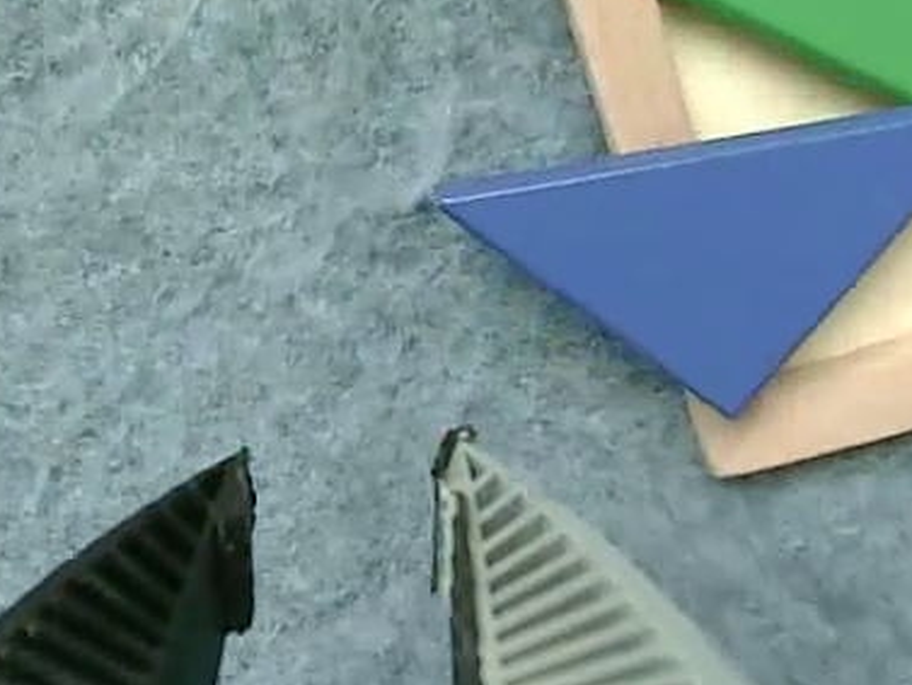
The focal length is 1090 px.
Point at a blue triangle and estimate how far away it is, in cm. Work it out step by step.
Location: (710, 252)
Edge pixels: (721, 140), (762, 383)
Span in pixels = √((762 − 721)² + (383 − 140)²) = 246 px
Real span ≈ 3.1 cm
Distance from the camera = focal length × real span ÷ span in pixels = 1090 × 3.1 ÷ 246 = 13.7 cm
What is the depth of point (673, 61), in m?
0.138
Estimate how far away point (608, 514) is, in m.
0.160
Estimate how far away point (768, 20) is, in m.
0.131
